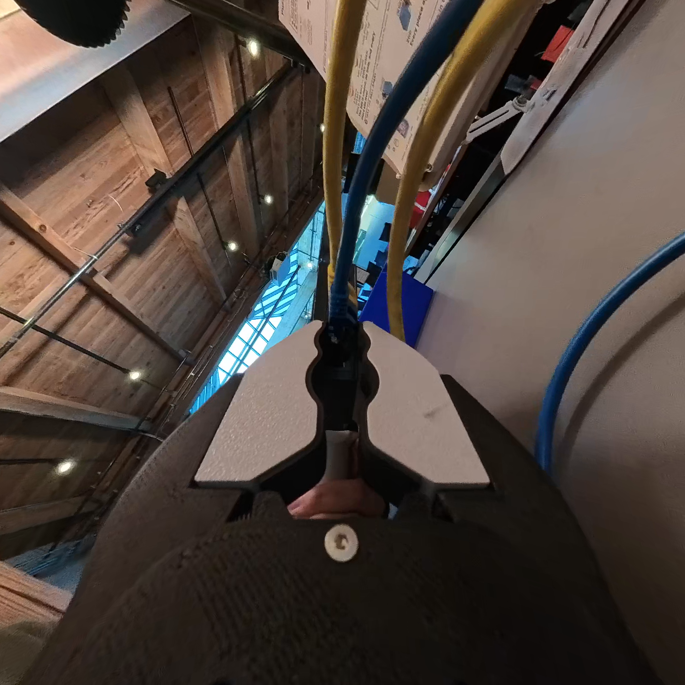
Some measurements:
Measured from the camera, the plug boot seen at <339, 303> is 12.3 cm away.
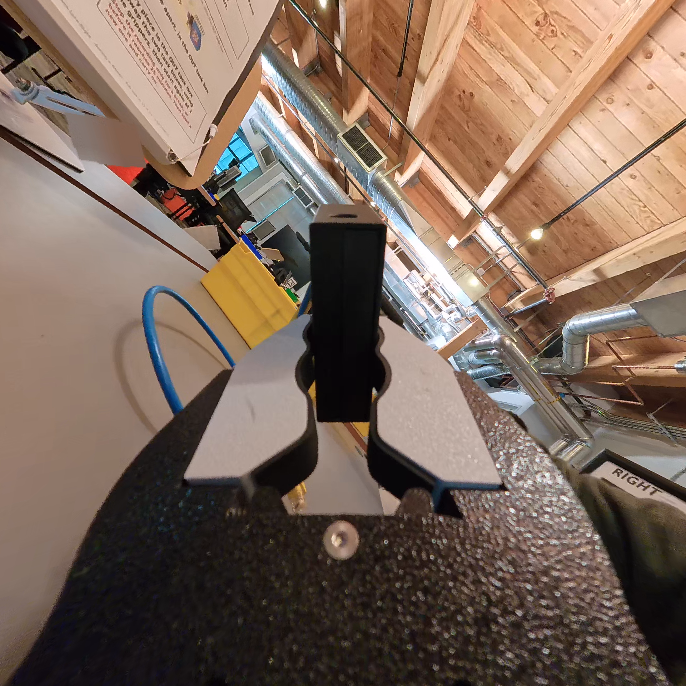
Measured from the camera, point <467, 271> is 379.5 cm away.
